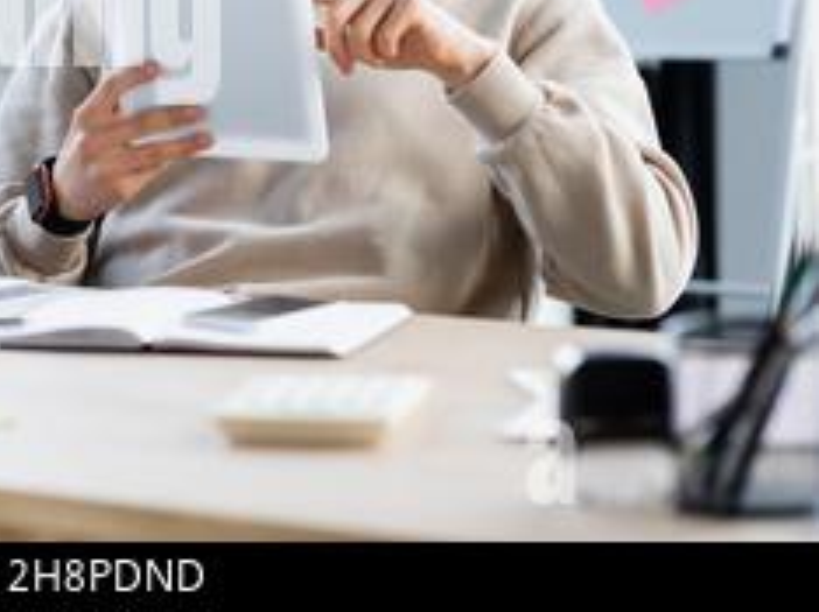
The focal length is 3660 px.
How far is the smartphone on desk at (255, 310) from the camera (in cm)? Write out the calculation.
Endpoints: (184, 323), (325, 302)
Physical span ≈ 9.8 cm
Span in the image = √((325 - 184)² + (323 - 302)²) = 143 px
Depth = focal length × physical span / span in the image = 3660 × 9.8 / 143 = 250.8 cm
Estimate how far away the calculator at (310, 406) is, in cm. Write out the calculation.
Endpoints: (217, 411), (417, 410)
Physical span ≈ 11.5 cm
Span in the image = √((417 - 217)² + (411 - 410)²) = 200 px
Depth = focal length × physical span / span in the image = 3660 × 11.5 / 200 = 210.4 cm
